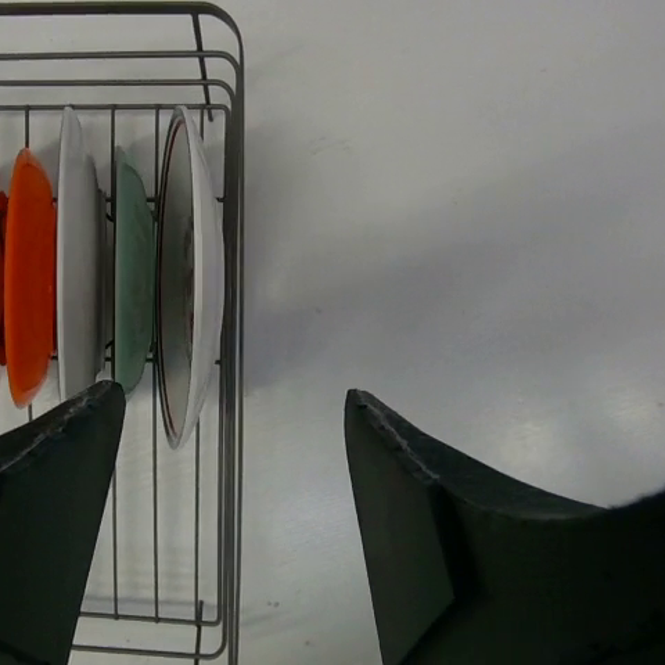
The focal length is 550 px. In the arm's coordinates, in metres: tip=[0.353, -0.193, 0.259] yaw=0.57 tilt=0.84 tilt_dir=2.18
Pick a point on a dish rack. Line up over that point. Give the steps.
Dish rack: pixel (166, 603)
Spot straight below the gripper: (261, 348)
Offset right in the picture ≈ -0.070 m
Offset up in the picture ≈ -0.195 m
Picture right, in the arm's axes = (cos(yaw), sin(yaw)) = (cos(0.57), sin(0.57)) = (0.842, 0.540)
Picture up, in the arm's axes = (-sin(yaw), cos(yaw)) = (-0.540, 0.842)
Move = offset right × picture right + offset up × picture up = -0.070 × (0.842, 0.540) + (-0.195) × (-0.540, 0.842) = (0.046, -0.202) m
Target = tip + move = (0.353, -0.193) + (0.046, -0.202) = (0.399, -0.395) m
Distance to move = √(0.046² + (-0.202)²) = 0.207 m
Lined up before the move (within 0.02 m)? 0.207 ≥ 0.02, so no
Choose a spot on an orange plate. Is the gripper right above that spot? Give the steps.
Orange plate: pixel (28, 317)
Spot straight below the gripper: (261, 348)
Offset right in the picture ≈ -0.112 m
Offset up in the picture ≈ 0.021 m
Picture right, in the arm's axes = (cos(yaw), sin(yaw)) = (cos(0.57), sin(0.57)) = (0.842, 0.540)
Picture up, in the arm's axes = (-sin(yaw), cos(yaw)) = (-0.540, 0.842)
Move = offset right × picture right + offset up × picture up = -0.112 × (0.842, 0.540) + 0.021 × (-0.540, 0.842) = (-0.106, -0.043) m
Target = tip + move = (0.353, -0.193) + (-0.106, -0.043) = (0.247, -0.236) m
Distance to move = √((-0.106)² + (-0.043)²) = 0.114 m
Lined up (within 0.02 m)? 0.114 ≥ 0.02, so no
